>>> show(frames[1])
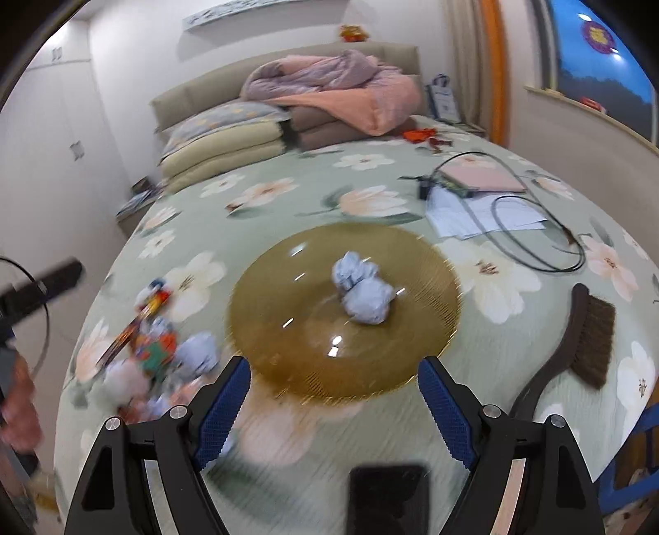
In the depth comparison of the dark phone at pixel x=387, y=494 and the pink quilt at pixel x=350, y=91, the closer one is the dark phone.
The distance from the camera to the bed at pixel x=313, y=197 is 616mm.
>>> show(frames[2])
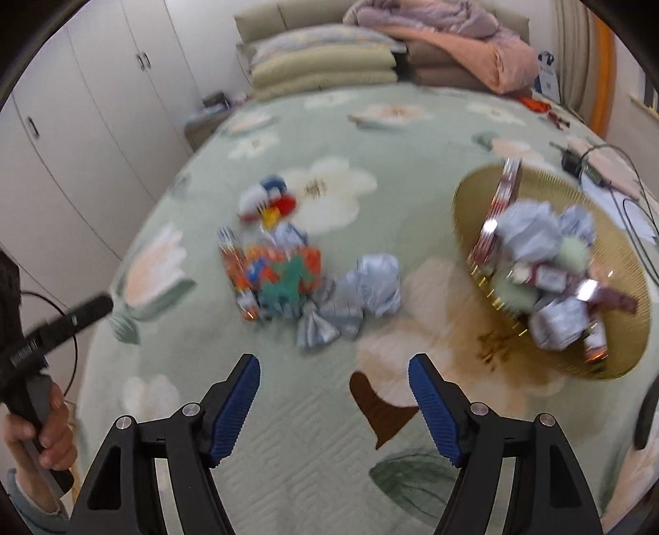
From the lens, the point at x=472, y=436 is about 61mm away.
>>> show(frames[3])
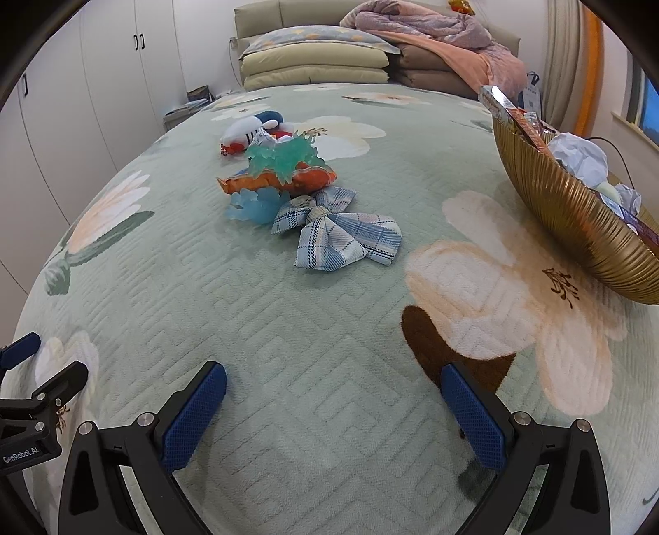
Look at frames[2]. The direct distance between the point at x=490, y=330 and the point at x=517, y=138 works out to 548mm.
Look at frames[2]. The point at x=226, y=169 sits 475mm from the camera.
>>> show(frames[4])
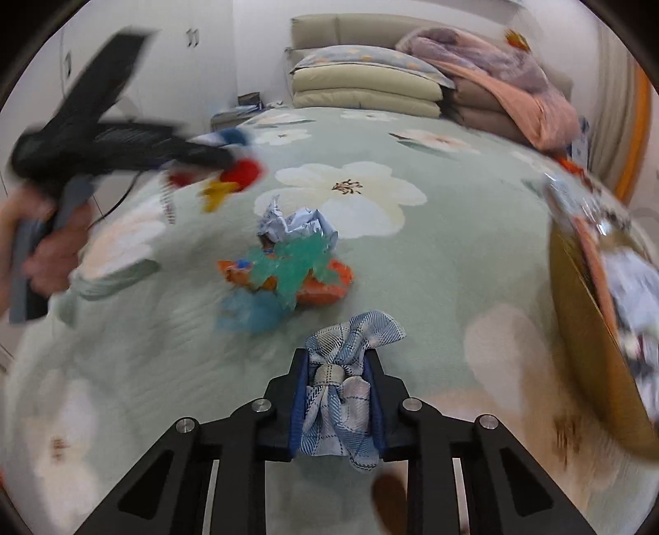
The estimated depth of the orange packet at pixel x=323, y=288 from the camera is 135mm.
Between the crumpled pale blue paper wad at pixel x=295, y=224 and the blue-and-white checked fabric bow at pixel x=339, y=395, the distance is 116mm.
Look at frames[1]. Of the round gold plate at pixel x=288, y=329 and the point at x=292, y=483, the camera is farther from the round gold plate at pixel x=288, y=329.
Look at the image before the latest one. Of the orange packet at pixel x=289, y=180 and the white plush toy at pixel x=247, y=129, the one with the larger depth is the white plush toy.
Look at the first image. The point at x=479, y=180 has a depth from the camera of 559mm.
